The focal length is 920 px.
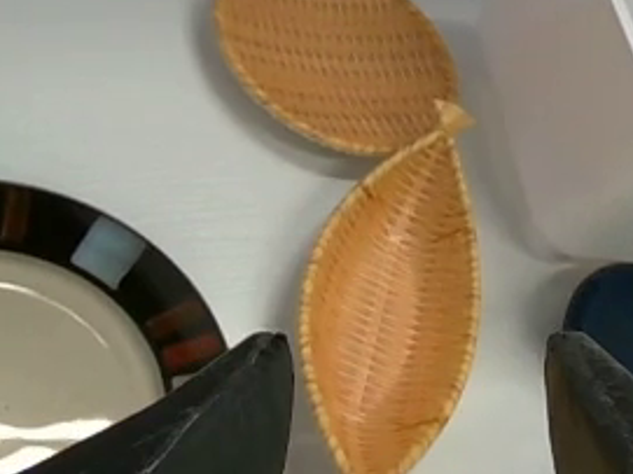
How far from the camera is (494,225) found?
612mm

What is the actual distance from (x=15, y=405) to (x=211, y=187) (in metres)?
0.17

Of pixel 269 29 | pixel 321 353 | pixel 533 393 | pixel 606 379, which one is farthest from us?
pixel 269 29

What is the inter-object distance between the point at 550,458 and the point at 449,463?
70 mm

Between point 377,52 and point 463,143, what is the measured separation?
0.09m

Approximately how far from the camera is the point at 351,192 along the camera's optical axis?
1.749ft

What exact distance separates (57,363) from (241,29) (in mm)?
253

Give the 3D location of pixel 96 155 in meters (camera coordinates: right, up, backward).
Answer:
(-0.117, 0.044, -0.516)

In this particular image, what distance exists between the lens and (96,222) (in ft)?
1.53

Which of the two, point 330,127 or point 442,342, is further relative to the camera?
point 330,127

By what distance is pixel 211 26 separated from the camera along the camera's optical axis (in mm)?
601

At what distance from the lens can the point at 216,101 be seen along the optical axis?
57.0 centimetres

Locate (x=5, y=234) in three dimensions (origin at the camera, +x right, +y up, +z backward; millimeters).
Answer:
(-144, 1, -454)

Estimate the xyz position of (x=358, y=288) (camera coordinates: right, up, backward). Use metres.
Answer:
(0.025, -0.029, -0.526)

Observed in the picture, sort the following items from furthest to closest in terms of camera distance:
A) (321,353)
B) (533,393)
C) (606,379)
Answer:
(533,393), (321,353), (606,379)

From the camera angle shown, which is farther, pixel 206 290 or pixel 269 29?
pixel 269 29

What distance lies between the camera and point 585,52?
0.54m

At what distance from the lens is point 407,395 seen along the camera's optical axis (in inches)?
19.46

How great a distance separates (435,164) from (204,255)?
15.5cm

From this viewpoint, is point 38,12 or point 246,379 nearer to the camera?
point 246,379

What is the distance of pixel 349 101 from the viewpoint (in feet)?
1.97

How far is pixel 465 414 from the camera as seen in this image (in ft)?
1.72

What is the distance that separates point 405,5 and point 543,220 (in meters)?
0.19
